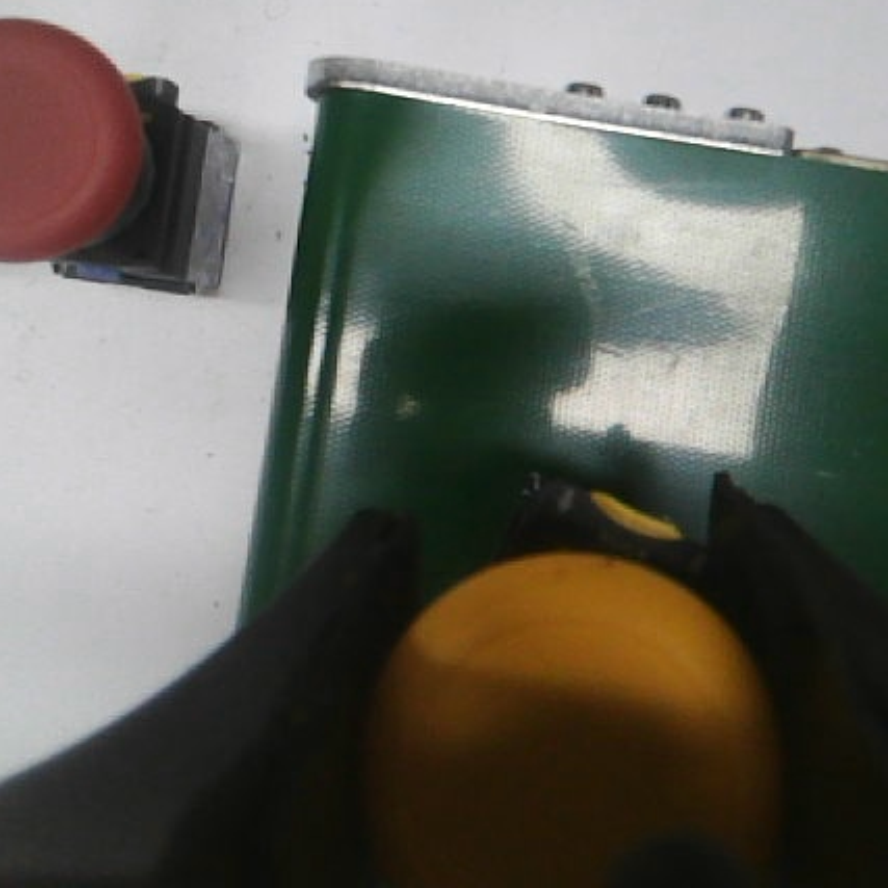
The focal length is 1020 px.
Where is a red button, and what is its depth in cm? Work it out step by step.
Pixel: (19, 144)
Opposite edges: (18, 19), (18, 258)
Size in pixels = 258 - 19 = 239 px
Physical size ~ 3.7 cm
Depth = focal length * physical size / size in pixels = 1020 * 3.7 / 239 = 15.8 cm
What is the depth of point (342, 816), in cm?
8.5
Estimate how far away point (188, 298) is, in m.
0.234
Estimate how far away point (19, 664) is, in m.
0.229
